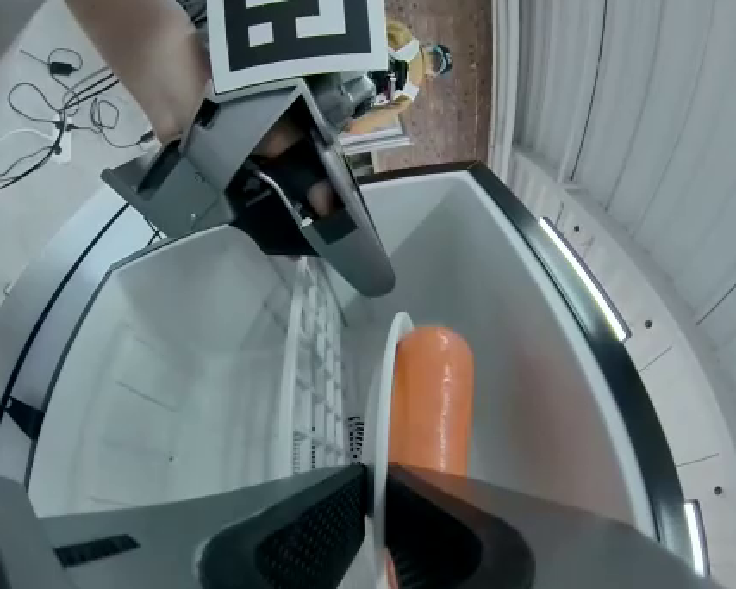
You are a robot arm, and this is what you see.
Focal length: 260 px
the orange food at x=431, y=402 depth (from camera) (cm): 11
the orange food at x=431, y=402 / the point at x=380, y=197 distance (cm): 18
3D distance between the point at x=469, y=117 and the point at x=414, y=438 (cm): 305
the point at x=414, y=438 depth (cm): 11
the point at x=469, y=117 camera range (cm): 231
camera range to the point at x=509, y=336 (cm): 17
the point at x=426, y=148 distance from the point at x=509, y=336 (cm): 295
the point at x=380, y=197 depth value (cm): 23
